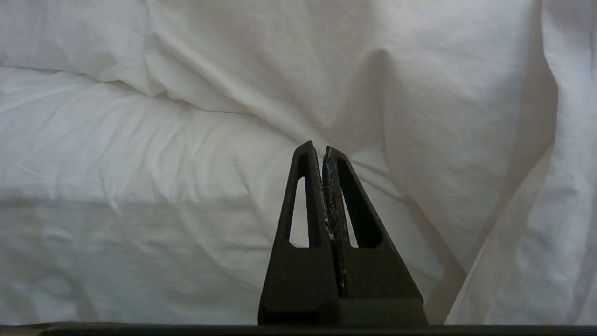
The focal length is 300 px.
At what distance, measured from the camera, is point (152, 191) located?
292 mm

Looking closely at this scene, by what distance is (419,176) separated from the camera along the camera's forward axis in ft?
0.71

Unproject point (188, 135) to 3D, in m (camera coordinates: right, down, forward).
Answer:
(-0.115, -0.036, 0.312)

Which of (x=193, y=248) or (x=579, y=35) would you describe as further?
(x=193, y=248)

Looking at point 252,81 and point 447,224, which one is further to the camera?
point 252,81

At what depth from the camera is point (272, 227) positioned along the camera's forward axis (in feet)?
0.93

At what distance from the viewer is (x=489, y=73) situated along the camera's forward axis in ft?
0.57

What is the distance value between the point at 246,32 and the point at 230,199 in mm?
150

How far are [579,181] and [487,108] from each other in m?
0.06

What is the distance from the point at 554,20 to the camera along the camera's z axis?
0.513ft

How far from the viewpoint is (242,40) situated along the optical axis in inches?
10.62

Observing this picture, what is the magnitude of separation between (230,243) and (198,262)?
1.98 inches

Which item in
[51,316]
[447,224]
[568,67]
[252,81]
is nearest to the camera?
[568,67]

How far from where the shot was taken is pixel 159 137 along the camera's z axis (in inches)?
12.48

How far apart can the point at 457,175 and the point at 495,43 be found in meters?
0.08

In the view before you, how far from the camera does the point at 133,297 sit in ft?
1.24

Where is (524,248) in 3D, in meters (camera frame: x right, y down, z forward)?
(0.113, 0.040, 0.150)

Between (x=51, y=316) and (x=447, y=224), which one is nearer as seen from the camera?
(x=447, y=224)

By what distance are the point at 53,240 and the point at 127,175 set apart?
0.13 meters

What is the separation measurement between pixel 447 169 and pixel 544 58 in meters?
0.08

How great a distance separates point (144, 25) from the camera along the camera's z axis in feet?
1.26

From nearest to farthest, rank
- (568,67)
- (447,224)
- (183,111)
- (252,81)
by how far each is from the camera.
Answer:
(568,67), (447,224), (252,81), (183,111)

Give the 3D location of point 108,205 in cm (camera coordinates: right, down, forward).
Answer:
(-19.0, 3.6, 30.0)
